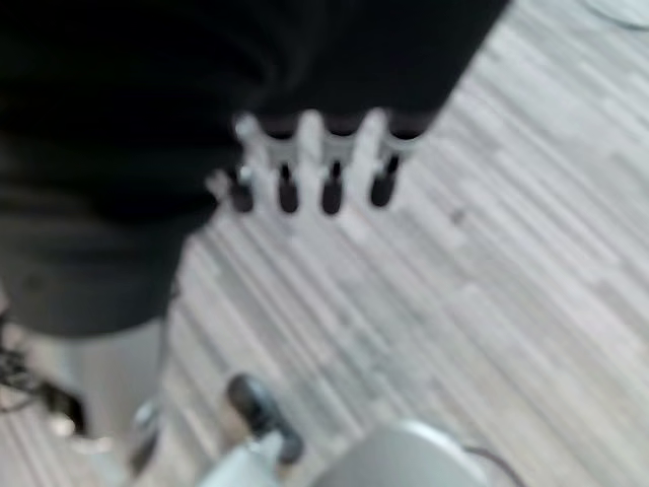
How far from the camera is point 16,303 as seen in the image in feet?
0.363

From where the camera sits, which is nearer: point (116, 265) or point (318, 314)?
point (116, 265)

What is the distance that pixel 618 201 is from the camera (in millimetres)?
572

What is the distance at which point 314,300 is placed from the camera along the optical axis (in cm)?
57.3

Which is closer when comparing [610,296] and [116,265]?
[116,265]

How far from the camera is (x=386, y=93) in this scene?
0.082 meters

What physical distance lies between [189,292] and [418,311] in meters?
0.435

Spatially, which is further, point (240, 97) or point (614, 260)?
point (614, 260)

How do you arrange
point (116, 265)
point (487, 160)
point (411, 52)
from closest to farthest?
point (411, 52) → point (116, 265) → point (487, 160)

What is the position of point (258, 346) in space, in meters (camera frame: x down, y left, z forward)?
(0.179, 0.115, 0.563)

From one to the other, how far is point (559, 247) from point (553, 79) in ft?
1.213

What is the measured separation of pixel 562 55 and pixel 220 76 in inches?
34.79

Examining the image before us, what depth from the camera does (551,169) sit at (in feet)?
1.965

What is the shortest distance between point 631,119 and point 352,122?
83.3cm

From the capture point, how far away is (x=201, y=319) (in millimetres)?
587

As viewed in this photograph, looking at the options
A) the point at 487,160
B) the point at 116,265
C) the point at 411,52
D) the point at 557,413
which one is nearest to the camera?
the point at 411,52

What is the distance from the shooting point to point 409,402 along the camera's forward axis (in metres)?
0.511

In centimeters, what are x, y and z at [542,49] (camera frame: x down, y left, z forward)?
(-43.5, -48.4, 67.1)

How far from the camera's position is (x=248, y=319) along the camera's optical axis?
57.8cm

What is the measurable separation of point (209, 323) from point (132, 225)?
533 mm

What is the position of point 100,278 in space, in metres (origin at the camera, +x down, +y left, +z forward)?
(0.011, 0.077, 0.108)

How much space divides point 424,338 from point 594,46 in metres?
0.740

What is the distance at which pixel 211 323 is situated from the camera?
58.3 centimetres
